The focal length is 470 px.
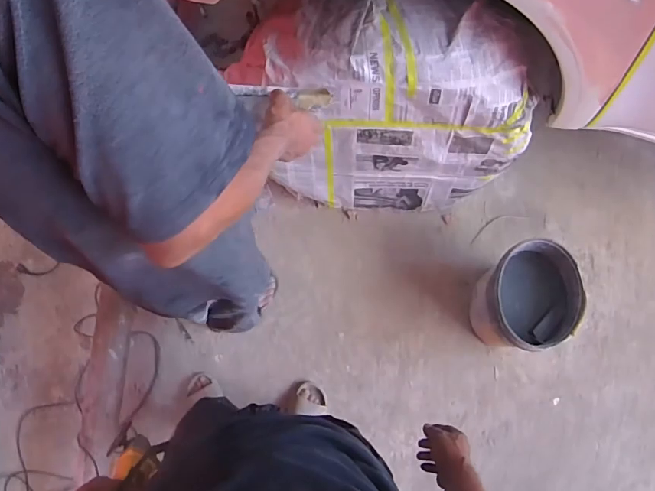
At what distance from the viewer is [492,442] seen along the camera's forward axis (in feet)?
4.638

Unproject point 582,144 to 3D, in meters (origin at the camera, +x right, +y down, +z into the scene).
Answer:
(1.026, -0.338, 1.593)

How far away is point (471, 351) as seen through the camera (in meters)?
1.507

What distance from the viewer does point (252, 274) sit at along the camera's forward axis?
0.645m

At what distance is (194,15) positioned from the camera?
1879 mm

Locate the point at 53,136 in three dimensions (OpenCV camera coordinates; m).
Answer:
(-0.162, -0.066, 0.241)

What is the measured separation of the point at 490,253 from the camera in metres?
1.573

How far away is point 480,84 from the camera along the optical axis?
910 millimetres

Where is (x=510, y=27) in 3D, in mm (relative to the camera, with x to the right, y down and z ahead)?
(447, -451, 916)

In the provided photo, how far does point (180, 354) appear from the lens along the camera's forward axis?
1476 mm

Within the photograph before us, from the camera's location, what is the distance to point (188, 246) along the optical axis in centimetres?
37.5

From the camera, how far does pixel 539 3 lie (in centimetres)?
67.7
